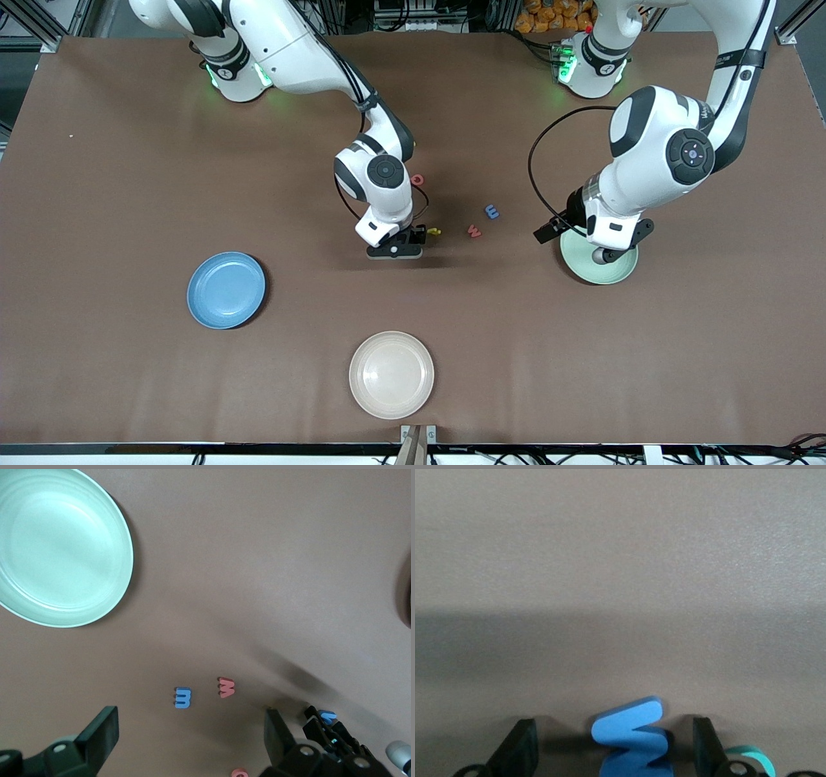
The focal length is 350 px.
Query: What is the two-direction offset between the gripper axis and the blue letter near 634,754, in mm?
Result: 9 mm to the right and 4 mm down
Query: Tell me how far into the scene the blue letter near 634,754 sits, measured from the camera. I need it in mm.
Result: 150 mm
